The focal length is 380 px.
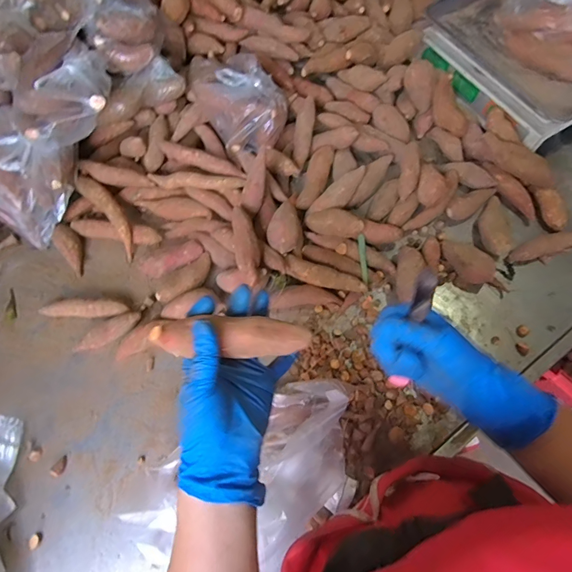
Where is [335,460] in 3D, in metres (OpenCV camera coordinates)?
(0.057, 0.202, 0.443)

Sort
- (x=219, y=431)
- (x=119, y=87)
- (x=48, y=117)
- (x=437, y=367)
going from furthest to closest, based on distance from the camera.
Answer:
1. (x=119, y=87)
2. (x=48, y=117)
3. (x=437, y=367)
4. (x=219, y=431)

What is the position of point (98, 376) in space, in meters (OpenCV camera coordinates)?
(-0.271, 0.131, 0.551)

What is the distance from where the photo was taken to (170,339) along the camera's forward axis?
29.5 centimetres

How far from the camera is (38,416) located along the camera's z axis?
53.8 centimetres

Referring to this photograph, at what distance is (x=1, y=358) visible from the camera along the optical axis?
57.3 centimetres

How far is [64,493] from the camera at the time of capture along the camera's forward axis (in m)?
0.490

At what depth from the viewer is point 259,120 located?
1.986 ft

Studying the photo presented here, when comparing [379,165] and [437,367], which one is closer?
[437,367]

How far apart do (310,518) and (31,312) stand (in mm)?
511

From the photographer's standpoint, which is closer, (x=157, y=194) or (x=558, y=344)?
(x=558, y=344)

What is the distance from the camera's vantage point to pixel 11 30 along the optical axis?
500mm

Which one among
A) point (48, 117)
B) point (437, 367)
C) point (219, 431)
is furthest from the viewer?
point (48, 117)

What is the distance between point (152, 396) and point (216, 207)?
0.308 m

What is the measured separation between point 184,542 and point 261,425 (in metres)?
0.095

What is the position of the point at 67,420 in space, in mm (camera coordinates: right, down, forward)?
(-304, 187, 533)

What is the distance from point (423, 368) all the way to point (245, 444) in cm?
16.9

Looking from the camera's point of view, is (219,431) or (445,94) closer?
(219,431)

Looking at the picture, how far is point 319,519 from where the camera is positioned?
0.470m

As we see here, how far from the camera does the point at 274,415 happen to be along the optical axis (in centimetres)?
47.5

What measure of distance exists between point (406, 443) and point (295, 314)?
0.232 m

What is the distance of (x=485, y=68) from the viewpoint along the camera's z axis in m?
0.669

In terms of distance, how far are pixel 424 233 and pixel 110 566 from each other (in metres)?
0.628
